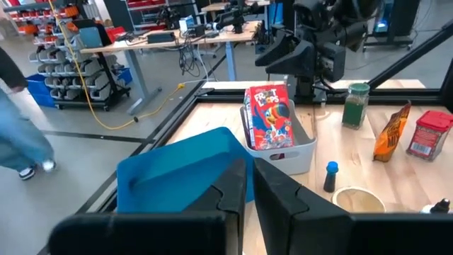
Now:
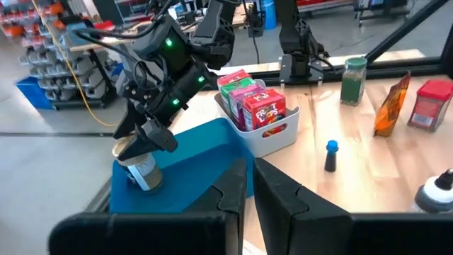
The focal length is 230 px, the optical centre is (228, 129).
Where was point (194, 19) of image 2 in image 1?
[203, 32]
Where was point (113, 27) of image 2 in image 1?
[124, 33]
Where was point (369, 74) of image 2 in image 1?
[370, 100]
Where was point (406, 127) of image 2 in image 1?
[405, 154]
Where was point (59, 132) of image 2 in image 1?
[61, 131]
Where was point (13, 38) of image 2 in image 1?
[24, 35]
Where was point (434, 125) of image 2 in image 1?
[432, 155]
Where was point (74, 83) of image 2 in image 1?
[80, 83]
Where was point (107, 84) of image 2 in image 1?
[112, 88]
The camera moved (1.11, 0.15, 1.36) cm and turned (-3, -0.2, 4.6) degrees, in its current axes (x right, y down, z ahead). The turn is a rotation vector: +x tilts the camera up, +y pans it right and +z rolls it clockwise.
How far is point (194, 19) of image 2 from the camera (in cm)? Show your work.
Match in image 1: (203, 32)
Lens distortion: small
Corrected for the turn = (203, 32) rotated by (3, 0.2, -4.6) degrees = (195, 20)
Parallax in x = 195 - 194 = 1 px, too small to triangulate
Depth ≈ 208.8 cm
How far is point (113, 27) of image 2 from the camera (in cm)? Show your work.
Match in image 1: (124, 33)
Lens distortion: small
Corrected for the turn = (124, 33) rotated by (3, 0.2, -4.6) degrees = (115, 28)
Parallax in x = 115 - 113 = 2 px, too small to triangulate
Depth ≈ 246.1 cm
